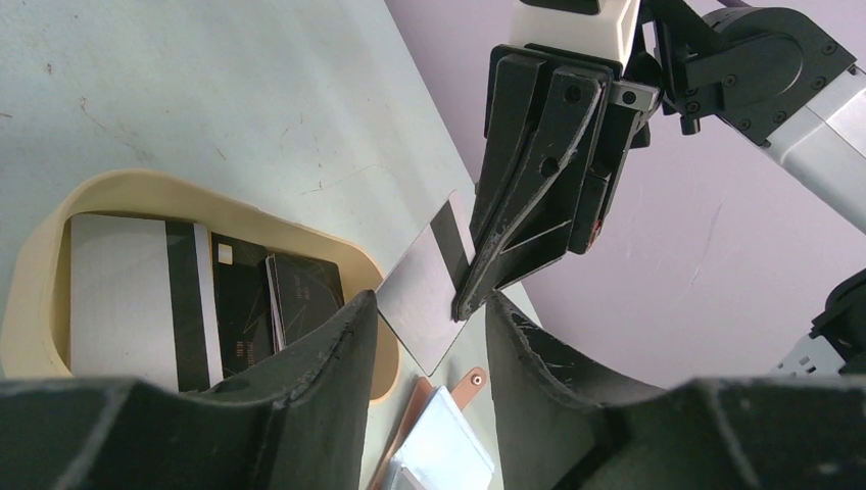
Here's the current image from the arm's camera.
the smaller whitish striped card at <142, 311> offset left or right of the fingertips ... Left by 0.12 meters
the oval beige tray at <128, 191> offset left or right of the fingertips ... Left by 0.13 meters
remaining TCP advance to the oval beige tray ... 0.05 meters
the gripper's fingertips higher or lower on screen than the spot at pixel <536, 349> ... Higher
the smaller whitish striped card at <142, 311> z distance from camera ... 0.19 meters
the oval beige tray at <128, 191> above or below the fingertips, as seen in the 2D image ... Above
